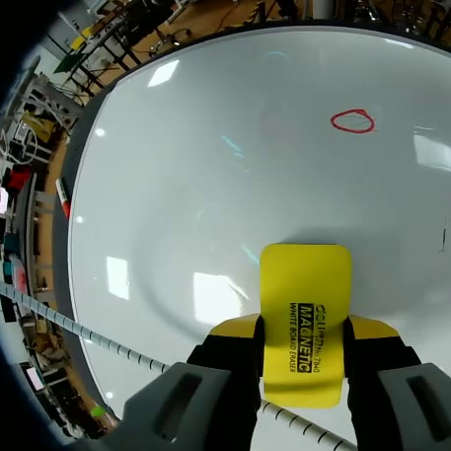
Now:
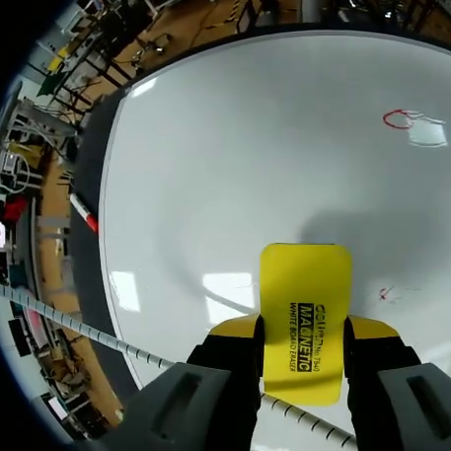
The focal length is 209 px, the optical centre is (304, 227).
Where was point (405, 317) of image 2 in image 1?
hidden
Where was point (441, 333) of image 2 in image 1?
hidden
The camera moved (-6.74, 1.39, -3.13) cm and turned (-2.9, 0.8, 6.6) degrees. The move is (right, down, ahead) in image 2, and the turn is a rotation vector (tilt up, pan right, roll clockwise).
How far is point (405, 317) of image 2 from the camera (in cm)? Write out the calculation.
Same point in image 1: hidden, so can't triangulate
Depth by eye ≈ 16.1 cm
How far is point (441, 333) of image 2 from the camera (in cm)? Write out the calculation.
Same point in image 1: hidden, so can't triangulate
Depth by eye ≈ 15.8 cm
